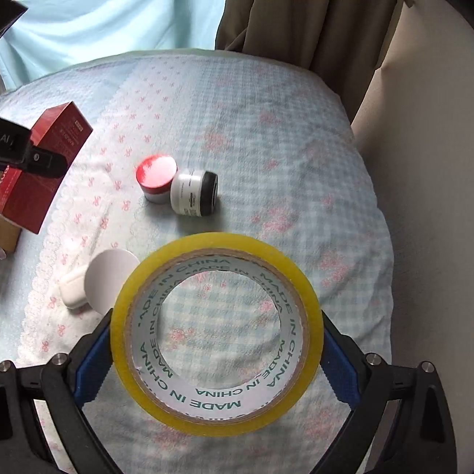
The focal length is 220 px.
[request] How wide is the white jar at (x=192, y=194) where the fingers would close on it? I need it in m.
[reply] Around 0.053 m
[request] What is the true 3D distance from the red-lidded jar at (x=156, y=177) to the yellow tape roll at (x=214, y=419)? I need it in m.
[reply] Around 0.250 m
